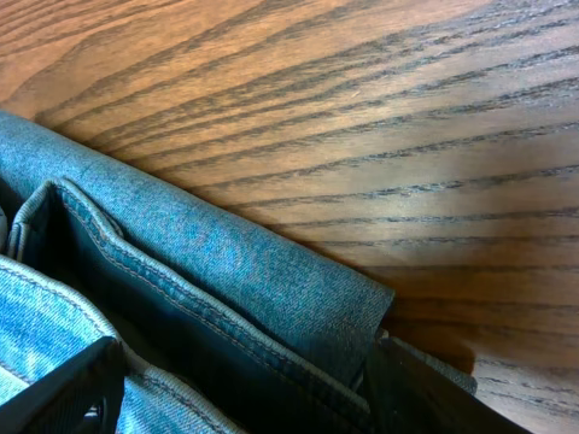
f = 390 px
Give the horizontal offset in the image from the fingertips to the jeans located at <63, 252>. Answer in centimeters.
Close to 6.8 centimeters left.

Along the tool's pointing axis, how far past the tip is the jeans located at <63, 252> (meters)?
Looks like 0.056 meters.

